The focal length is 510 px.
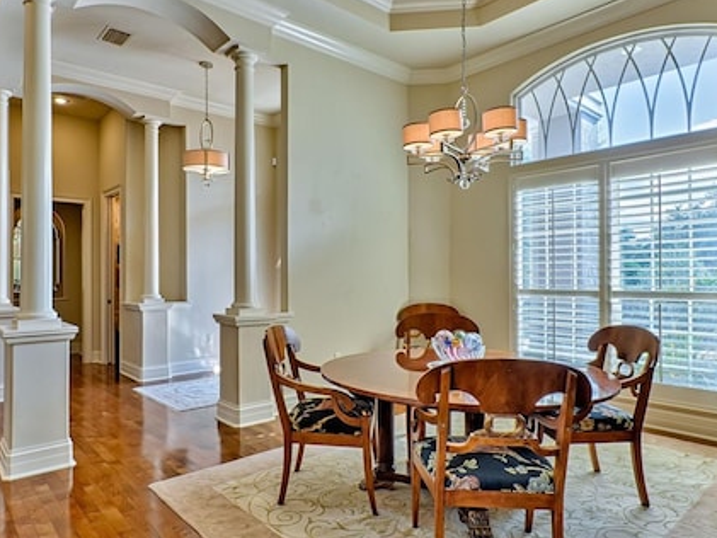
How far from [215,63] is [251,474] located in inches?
160

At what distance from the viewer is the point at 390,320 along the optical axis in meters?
5.36

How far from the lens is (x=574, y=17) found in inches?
178

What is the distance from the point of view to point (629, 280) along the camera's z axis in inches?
167

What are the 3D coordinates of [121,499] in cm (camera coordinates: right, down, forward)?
(-125, 122, 262)

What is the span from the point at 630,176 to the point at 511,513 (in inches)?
114

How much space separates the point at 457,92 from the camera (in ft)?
18.0

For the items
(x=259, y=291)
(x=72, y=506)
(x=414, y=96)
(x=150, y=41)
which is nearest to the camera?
(x=72, y=506)

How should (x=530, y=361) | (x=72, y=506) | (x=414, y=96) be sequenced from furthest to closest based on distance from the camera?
(x=414, y=96)
(x=72, y=506)
(x=530, y=361)

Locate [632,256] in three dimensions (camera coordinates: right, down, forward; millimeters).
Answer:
(2142, -99, 4225)

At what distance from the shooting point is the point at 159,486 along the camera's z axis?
2.81 meters

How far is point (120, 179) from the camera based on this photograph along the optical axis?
6.25 meters

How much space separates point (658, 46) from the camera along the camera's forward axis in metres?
4.26

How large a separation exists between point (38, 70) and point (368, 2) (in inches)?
107

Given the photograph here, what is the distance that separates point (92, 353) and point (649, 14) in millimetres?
7130

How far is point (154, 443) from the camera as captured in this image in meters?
3.52

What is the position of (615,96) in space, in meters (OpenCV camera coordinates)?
(2.11, -1.43, 4.44)

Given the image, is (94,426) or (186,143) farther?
(186,143)

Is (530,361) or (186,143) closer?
(530,361)

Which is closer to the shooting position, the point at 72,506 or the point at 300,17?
the point at 72,506

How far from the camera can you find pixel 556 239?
4.69 m

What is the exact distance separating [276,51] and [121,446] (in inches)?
133

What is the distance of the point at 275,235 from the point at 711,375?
4925mm
